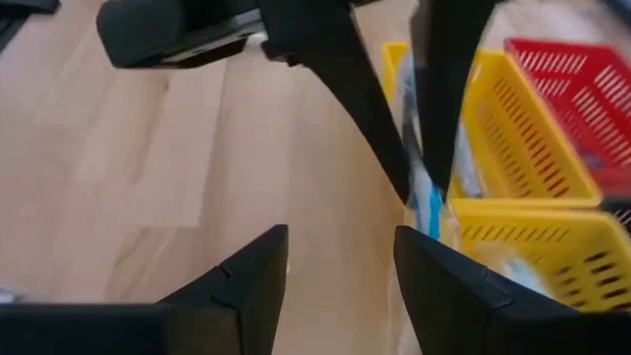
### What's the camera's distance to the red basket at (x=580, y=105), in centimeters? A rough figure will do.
~33 centimeters

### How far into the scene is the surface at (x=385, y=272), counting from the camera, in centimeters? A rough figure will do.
~22 centimeters

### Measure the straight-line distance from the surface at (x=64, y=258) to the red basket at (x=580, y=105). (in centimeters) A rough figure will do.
~45 centimeters

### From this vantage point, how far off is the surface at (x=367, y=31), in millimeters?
~381 millimeters

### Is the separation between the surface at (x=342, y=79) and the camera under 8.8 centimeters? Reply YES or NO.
NO

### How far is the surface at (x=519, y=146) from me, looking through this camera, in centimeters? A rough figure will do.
~26 centimeters

